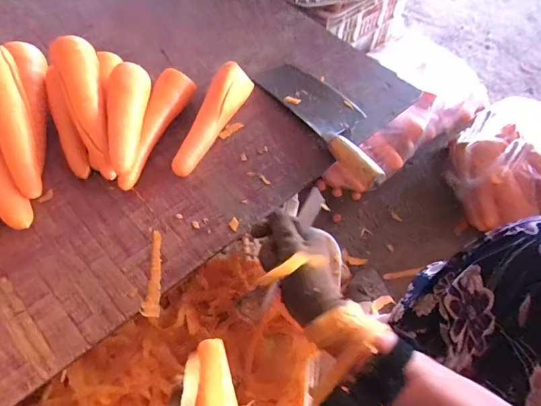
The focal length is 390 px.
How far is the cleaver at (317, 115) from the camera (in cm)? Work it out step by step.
Endpoints: (275, 67), (385, 179)
Physical span: about 23.1 cm
Span in pixels = sqrt((385 - 275)^2 + (179 - 67)^2) = 157 px
Distance = focal length * physical span / span in pixels = 390 * 23.1 / 157 = 57.4 cm
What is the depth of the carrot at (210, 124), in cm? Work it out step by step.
Endpoints: (242, 69), (175, 174)
Physical span: about 17.3 cm
Span in pixels = sqrt((242 - 175)^2 + (174 - 69)^2) = 125 px
Distance = focal length * physical span / span in pixels = 390 * 17.3 / 125 = 54.0 cm
